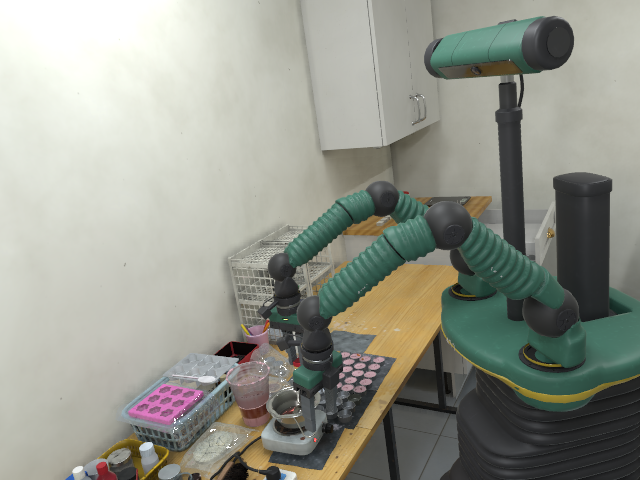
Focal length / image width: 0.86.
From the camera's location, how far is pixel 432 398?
111.53 inches

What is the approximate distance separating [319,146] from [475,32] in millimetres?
1427

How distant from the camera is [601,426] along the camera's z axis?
1298 mm

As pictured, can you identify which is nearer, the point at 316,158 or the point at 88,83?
the point at 88,83

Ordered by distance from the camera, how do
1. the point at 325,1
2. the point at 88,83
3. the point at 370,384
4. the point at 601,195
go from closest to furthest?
1. the point at 601,195
2. the point at 88,83
3. the point at 370,384
4. the point at 325,1

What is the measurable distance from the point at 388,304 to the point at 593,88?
155.7 cm

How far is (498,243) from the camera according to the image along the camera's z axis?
3.435ft

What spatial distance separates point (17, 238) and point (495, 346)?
1147mm

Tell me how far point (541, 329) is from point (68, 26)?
135.1 centimetres

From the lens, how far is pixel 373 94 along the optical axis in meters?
2.371

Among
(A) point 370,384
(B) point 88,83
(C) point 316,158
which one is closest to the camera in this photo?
(B) point 88,83

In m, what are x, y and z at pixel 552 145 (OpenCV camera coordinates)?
(1.218, -0.495, 2.891)

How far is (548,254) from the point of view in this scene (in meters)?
3.082

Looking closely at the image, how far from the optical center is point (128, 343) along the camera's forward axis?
5.281 ft

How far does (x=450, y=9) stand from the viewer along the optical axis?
2.912 meters

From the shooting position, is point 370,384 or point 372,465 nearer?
point 370,384

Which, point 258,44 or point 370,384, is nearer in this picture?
point 370,384

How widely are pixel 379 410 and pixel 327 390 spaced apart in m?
0.384

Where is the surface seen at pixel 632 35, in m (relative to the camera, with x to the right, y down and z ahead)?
(1.458, -0.954, 2.575)

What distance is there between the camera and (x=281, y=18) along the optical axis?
2273 mm

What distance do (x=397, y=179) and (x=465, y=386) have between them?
4.149 feet

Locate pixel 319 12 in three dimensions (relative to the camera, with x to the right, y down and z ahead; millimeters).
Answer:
(-2, -976, 2367)

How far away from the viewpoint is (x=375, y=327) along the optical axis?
6.655ft
